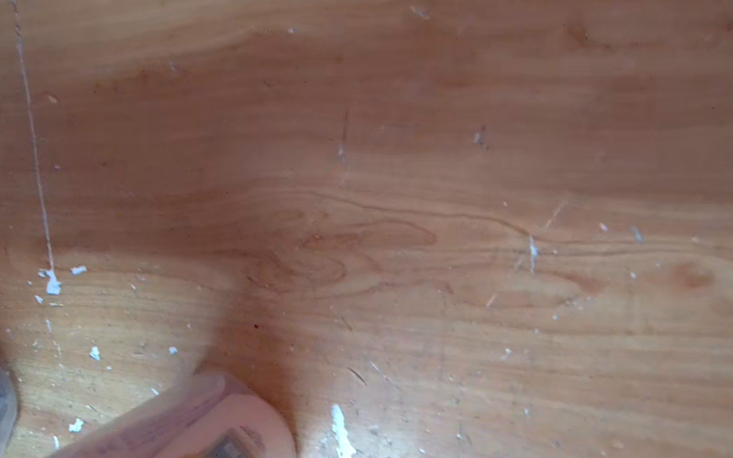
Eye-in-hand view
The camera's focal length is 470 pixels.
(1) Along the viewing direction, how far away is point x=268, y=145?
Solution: About 20.3 cm.
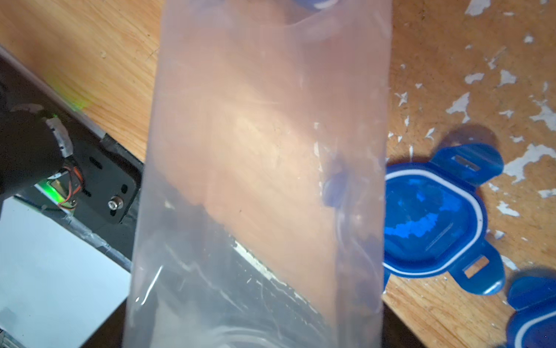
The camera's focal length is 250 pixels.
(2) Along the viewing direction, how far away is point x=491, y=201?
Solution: About 18.1 cm.
